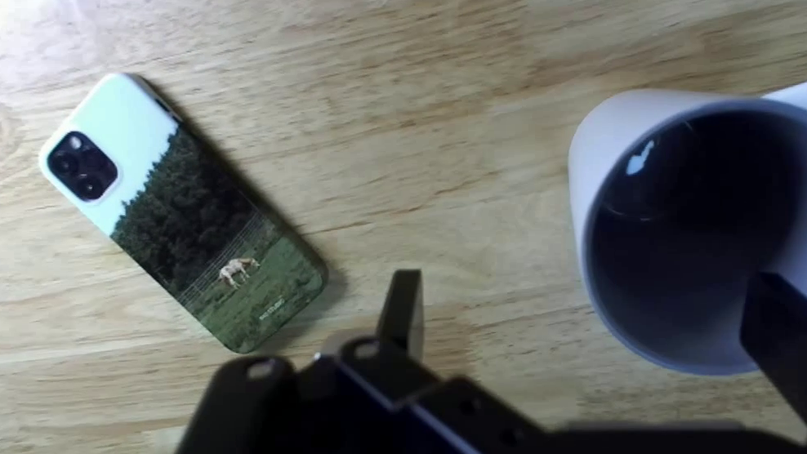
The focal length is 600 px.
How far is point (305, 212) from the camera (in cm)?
31.3
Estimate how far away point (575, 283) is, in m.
0.315
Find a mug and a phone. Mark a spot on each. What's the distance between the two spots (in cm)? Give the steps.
Mug: pixel (700, 211), depth ≈ 28.0 cm
Phone: pixel (186, 220), depth ≈ 30.8 cm
Difference in the image plane ≈ 25.3 cm
Depth difference = 30.8 − 28.0 = 2.8 cm
Straight-line distance = √(difference in the image plane² + depth difference²) = √(25.3² + 2.8²) = 25.5 cm
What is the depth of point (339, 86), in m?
0.292
